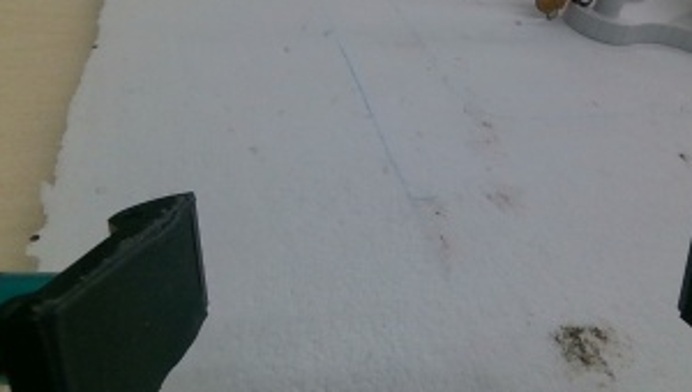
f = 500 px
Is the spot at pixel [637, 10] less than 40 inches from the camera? Yes.
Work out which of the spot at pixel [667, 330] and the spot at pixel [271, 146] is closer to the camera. The spot at pixel [667, 330], it seems.
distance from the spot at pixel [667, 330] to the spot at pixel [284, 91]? Roughly 8.0 inches.
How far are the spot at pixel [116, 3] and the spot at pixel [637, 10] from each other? The distance is about 14.8 inches.
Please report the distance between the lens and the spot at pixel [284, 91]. Estimated at 10.3 inches.
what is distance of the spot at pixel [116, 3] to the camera 12.0 inches.
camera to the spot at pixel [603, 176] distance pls 9.6 inches or so.
